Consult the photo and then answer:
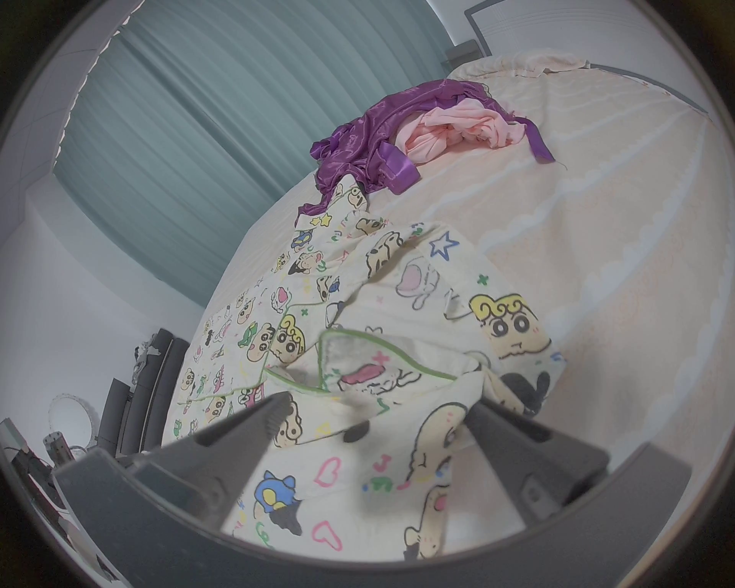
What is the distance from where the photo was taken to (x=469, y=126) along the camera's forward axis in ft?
0.67

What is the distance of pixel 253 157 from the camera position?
44.24 inches

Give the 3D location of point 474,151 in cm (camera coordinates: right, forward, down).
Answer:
(15.0, 21.8, -20.0)

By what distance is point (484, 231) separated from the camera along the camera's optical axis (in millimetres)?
141

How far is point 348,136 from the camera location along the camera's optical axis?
0.34m

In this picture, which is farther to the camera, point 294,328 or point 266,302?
point 266,302

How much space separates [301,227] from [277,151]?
1288mm

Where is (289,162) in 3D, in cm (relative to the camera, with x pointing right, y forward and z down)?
(-56.1, 120.7, -94.6)

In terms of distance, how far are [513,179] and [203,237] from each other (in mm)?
2105

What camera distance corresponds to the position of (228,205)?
1.31 m

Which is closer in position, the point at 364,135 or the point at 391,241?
the point at 391,241

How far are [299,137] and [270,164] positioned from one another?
0.28m

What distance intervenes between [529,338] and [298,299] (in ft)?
0.70

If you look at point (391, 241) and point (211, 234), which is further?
point (211, 234)

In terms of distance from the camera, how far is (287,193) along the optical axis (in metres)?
1.06

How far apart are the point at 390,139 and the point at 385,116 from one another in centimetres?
5.6

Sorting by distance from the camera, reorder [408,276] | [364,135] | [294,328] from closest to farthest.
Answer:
[408,276] → [294,328] → [364,135]

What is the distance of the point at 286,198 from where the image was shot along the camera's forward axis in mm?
940

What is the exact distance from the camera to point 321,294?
0.21m

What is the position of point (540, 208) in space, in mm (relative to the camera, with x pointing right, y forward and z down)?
(138, 119, -69)

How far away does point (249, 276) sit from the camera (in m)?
0.45

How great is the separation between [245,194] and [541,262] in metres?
1.77

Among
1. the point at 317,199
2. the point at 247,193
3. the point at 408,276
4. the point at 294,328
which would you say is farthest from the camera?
the point at 247,193
